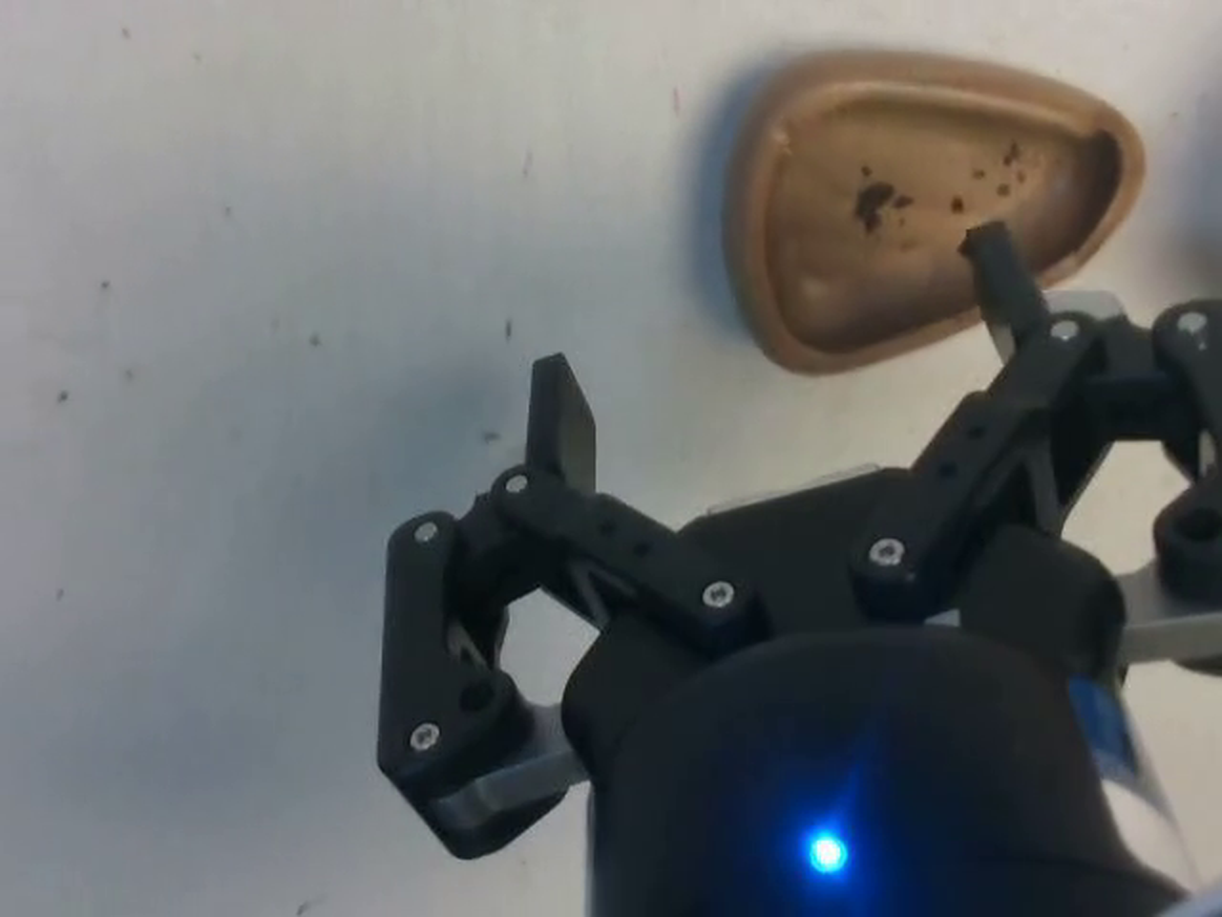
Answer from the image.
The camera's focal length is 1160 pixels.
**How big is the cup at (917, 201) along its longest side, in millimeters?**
98 mm, roughly.

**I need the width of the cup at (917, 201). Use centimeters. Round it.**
I'd estimate 7 cm.

